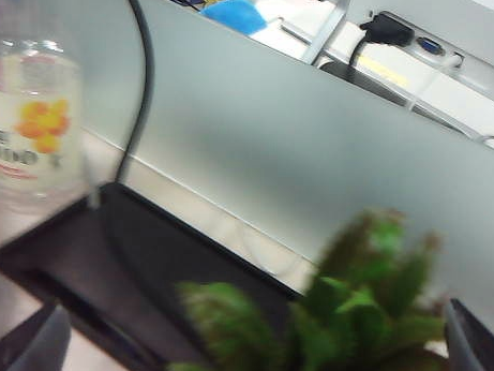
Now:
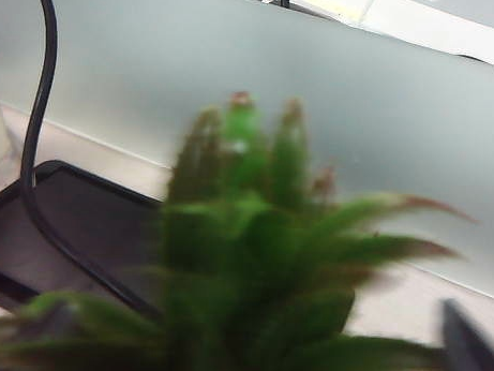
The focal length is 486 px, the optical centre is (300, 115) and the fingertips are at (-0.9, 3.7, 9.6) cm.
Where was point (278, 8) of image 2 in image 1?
[346, 83]
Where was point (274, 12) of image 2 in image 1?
[343, 87]
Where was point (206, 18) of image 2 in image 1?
[282, 82]
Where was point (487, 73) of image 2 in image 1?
out of view
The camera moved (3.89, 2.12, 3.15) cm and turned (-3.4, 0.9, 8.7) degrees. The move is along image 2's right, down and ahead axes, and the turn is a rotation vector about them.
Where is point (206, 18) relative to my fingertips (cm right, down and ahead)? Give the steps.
Same point in image 1: (282, 82)
Lens distortion: small
Corrected for the turn = (282, 82) rotated by (3.4, -0.9, -8.7) degrees = (267, 57)
Disparity in x = 267 - 206 = 61 px
Pixels from centre = 267 - 300 = -33 px
Depth = (focal length * move right - pixels from centre * move ahead) / disparity = (486 * 3.89 - (-33) * 3.15) / 61 = (1890.54 - (-103.95)) / 61 = 1994.49 / 61 = 32.7 cm
Right of the camera = (x - centre x) * depth / focal length = (206 - 300) * 32.7 / 486 = -6.3 cm
Down from the camera = (y - centre y) * depth / focal length = (18 - 115) * 32.7 / 486 = -6.5 cm
From the fingertips = (right, down, depth) - fingertips = (-6.3, -6.5, 32.7) - (-0.9, 3.7, 9.6) = (-5.4, -10.2, 23.1) cm
Would the fingertips close on that exact spot? no
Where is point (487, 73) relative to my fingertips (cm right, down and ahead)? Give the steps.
Same point in image 1: out of view, so can't triangulate
Depth by eye ≈ 26.8 cm
Right of the camera = (x - centre x) * depth / focal length = (487 - 300) * 26.8 / 486 = 10.3 cm
Down from the camera = (y - centre y) * depth / focal length = (73 - 115) * 26.8 / 486 = -2.3 cm
From the fingertips = (right, down, depth) - fingertips = (10.3, -2.3, 26.8) - (-0.9, 3.7, 9.6) = (11.2, -6.0, 17.2) cm
Would the fingertips close on that exact spot? no
